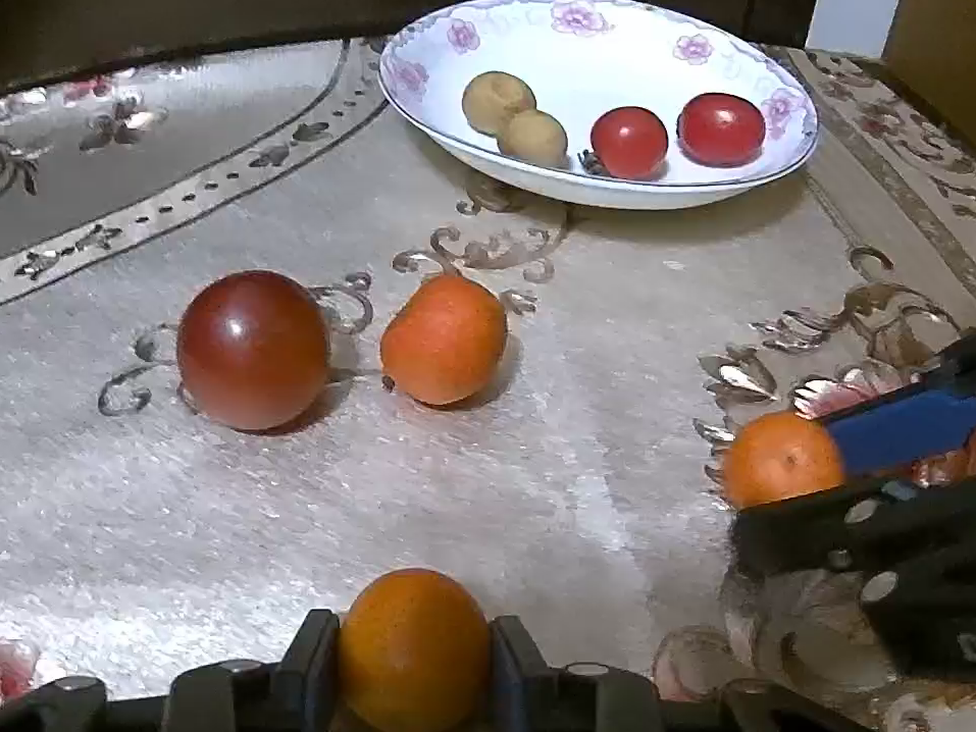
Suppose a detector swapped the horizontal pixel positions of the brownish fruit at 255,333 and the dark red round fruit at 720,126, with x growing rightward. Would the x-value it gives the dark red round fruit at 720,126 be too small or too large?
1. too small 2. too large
1. too small

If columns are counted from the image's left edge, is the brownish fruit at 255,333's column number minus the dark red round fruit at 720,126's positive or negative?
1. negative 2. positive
1. negative

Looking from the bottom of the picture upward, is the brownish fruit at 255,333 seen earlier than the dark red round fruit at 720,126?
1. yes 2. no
1. yes

